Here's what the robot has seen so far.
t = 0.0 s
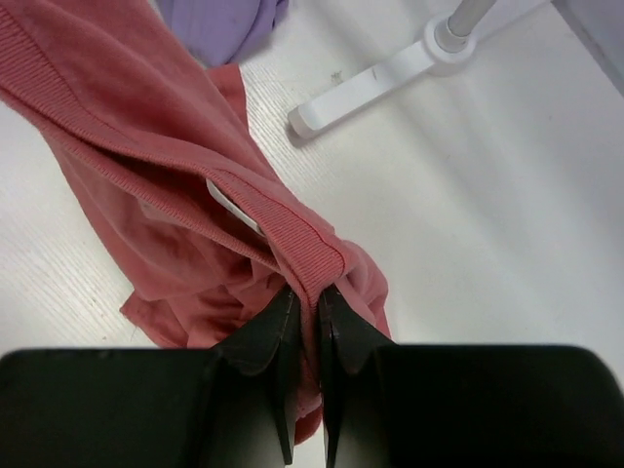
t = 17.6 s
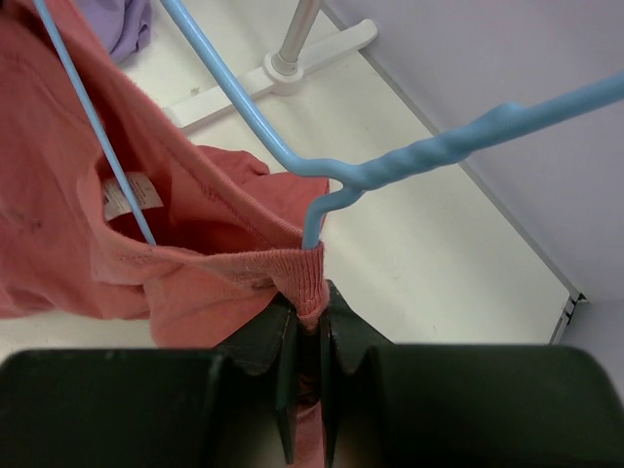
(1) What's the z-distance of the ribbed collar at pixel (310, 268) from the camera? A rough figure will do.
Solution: Approx. 4 in
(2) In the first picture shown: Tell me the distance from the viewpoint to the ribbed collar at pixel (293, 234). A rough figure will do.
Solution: Approx. 5 in
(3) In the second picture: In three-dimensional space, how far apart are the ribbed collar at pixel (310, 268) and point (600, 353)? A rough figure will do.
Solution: Approx. 26 in
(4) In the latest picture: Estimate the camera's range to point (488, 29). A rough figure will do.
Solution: Approx. 19 in
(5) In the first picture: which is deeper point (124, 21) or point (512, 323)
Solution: Point (512, 323)
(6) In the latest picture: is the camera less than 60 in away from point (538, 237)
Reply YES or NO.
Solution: YES
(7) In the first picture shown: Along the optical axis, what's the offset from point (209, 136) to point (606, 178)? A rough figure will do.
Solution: Approx. 11 in
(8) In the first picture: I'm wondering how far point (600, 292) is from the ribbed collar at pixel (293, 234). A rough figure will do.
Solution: Approx. 18 in
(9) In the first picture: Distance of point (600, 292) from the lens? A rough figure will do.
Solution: Approx. 17 in
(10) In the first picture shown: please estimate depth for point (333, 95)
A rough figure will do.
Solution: Approx. 15 in
